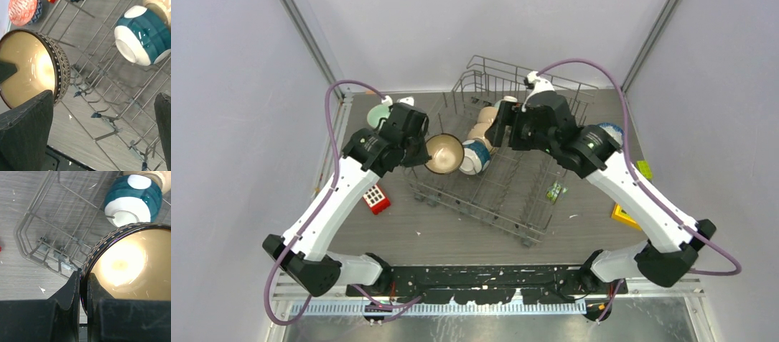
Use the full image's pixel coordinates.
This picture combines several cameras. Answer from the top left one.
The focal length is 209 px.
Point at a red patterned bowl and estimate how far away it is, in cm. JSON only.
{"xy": [24, 4], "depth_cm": 59.1}
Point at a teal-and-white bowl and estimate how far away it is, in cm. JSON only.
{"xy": [142, 35], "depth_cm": 33.9}
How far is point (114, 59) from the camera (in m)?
0.510
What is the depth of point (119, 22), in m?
0.366
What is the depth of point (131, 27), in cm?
34.4
